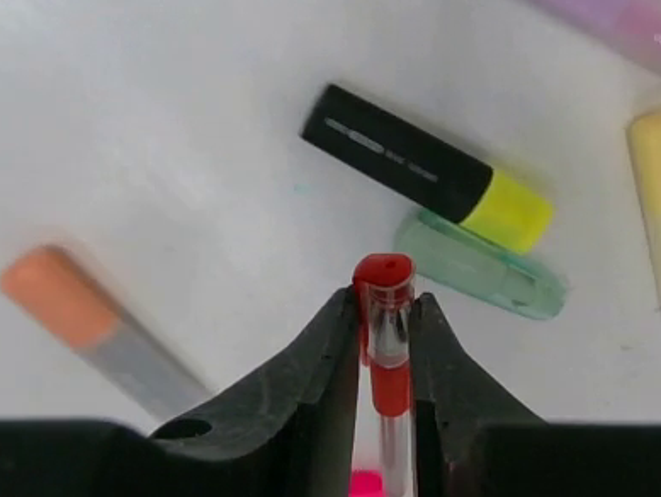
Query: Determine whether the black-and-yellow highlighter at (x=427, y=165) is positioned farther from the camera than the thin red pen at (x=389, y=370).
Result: yes
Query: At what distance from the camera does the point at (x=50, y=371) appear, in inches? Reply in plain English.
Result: The point at (x=50, y=371) lies at roughly 12.5 in from the camera.
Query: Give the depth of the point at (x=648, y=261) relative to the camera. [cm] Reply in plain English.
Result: The point at (x=648, y=261) lies at roughly 29.3 cm from the camera.
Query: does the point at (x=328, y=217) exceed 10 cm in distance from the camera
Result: yes
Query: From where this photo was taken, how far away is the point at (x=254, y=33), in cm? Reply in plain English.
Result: The z-distance from the camera to the point at (x=254, y=33) is 23.8 cm.
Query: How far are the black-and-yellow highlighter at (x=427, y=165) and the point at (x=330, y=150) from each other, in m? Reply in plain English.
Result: The real-world distance between the black-and-yellow highlighter at (x=427, y=165) and the point at (x=330, y=150) is approximately 0.037 m.
